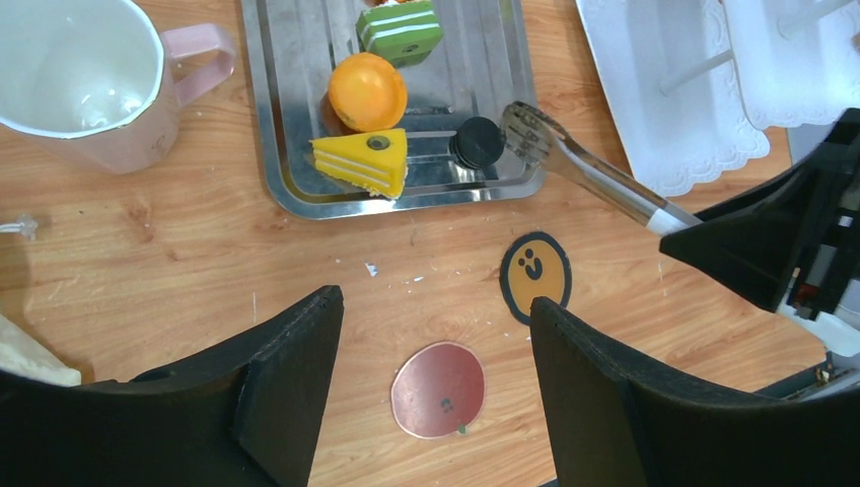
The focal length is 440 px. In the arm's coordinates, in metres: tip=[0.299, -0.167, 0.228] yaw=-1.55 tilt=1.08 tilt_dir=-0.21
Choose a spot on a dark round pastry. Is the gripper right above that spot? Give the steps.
Dark round pastry: at (477, 141)
Spot straight below the gripper: (332, 309)
Gap right in the picture ≈ 0.117 m
Gap up in the picture ≈ 0.153 m
Picture right, in the arm's axes = (cos(yaw), sin(yaw)) = (cos(-1.55), sin(-1.55)) = (0.021, -1.000)
Picture up, in the arm's axes = (-sin(yaw), cos(yaw)) = (1.000, 0.021)
Move = gap right * picture right + gap up * picture up = 0.117 * (0.021, -1.000) + 0.153 * (1.000, 0.021) = (0.155, -0.114) m
New position = tip + move = (0.299, -0.167) + (0.155, -0.114) = (0.454, -0.281) m
Distance to move = sqrt(0.155^2 + (-0.114)^2) = 0.192 m
Lined up (within 0.02 m)? 0.192 >= 0.02, so no
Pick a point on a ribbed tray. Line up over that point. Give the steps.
Ribbed tray: at (295, 123)
Spot straight below the gripper: (332, 309)
Gap right in the picture ≈ -0.039 m
Gap up in the picture ≈ 0.144 m
Picture right, in the arm's axes = (cos(yaw), sin(yaw)) = (cos(-1.55), sin(-1.55)) = (0.021, -1.000)
Picture up, in the arm's axes = (-sin(yaw), cos(yaw)) = (1.000, 0.021)
Move = gap right * picture right + gap up * picture up = -0.039 * (0.021, -1.000) + 0.144 * (1.000, 0.021) = (0.143, 0.042) m
New position = tip + move = (0.299, -0.167) + (0.143, 0.042) = (0.442, -0.125) m
Distance to move = sqrt(0.143^2 + 0.042^2) = 0.149 m
Lined up to begin with (within 0.02 m)? 0.149 >= 0.02, so no
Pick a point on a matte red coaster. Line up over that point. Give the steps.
Matte red coaster: at (439, 389)
Spot straight below the gripper: (332, 309)
Gap right in the picture ≈ 0.096 m
Gap up in the picture ≈ -0.066 m
Picture right, in the arm's axes = (cos(yaw), sin(yaw)) = (cos(-1.55), sin(-1.55)) = (0.021, -1.000)
Picture up, in the arm's axes = (-sin(yaw), cos(yaw)) = (1.000, 0.021)
Move = gap right * picture right + gap up * picture up = 0.096 * (0.021, -1.000) + (-0.066) * (1.000, 0.021) = (-0.064, -0.097) m
New position = tip + move = (0.299, -0.167) + (-0.064, -0.097) = (0.235, -0.264) m
Distance to move = sqrt((-0.064)^2 + (-0.097)^2) = 0.116 m
Lined up to begin with (within 0.02 m)? 0.116 >= 0.02, so no
